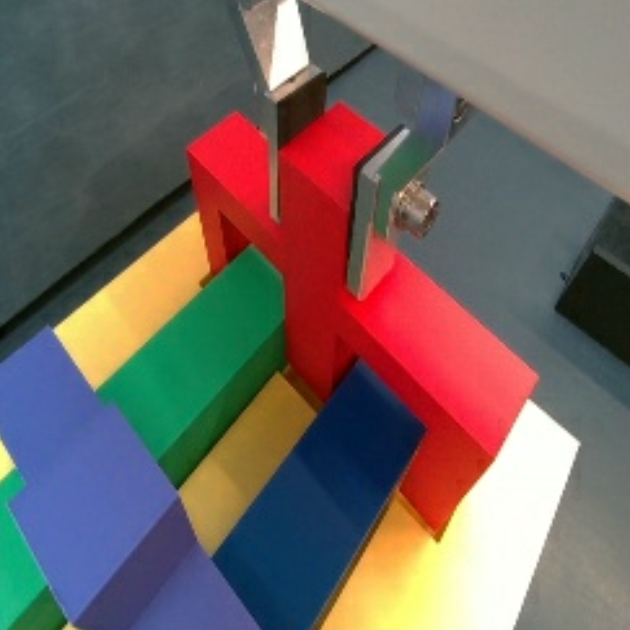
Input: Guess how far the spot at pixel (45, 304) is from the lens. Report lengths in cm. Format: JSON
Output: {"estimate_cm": 28.3}
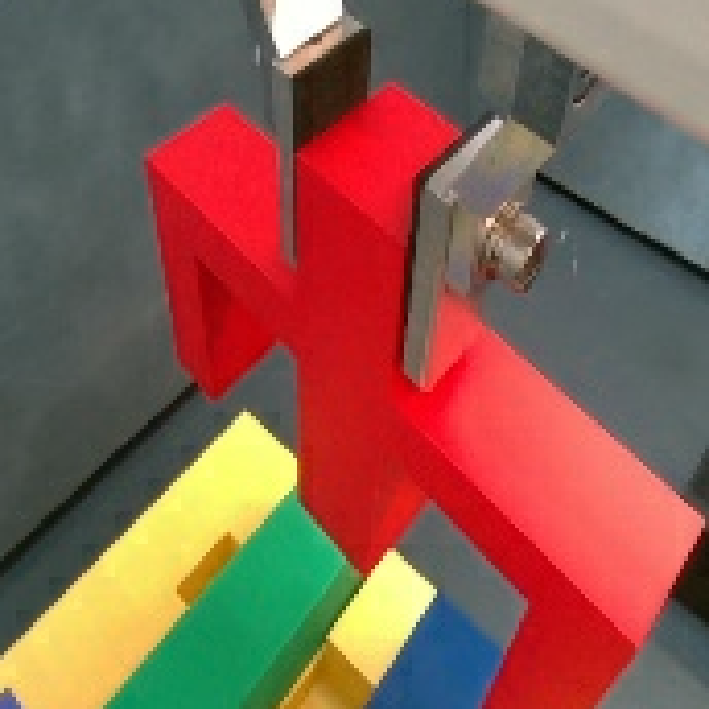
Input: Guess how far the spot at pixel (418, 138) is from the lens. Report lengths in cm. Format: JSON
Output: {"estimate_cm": 14.1}
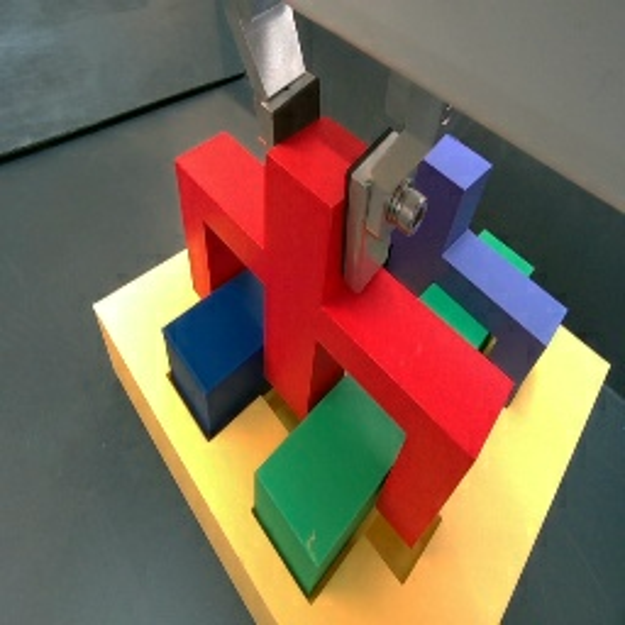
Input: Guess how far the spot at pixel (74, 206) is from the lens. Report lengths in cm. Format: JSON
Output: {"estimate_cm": 34.4}
